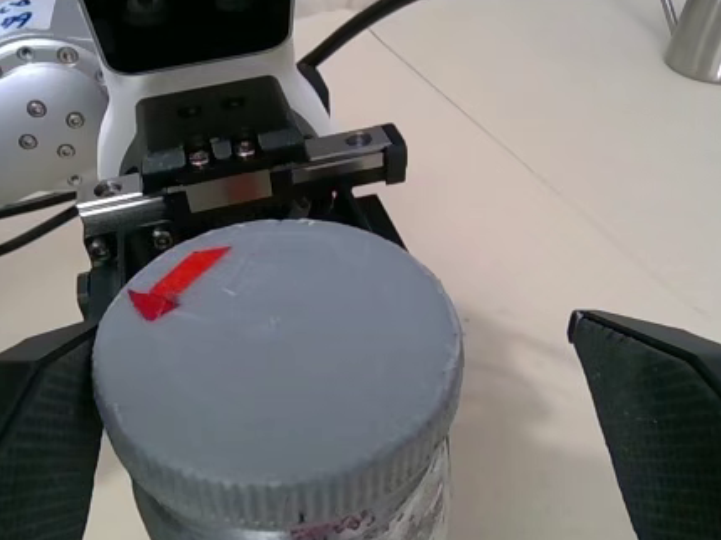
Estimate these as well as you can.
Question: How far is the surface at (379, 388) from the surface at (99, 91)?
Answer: 16.7 cm

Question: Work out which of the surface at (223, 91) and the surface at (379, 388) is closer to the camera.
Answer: the surface at (379, 388)

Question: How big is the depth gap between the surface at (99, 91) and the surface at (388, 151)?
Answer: 4.6 cm

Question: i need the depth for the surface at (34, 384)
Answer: 7.0 cm

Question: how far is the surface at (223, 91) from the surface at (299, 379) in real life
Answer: 9.9 cm

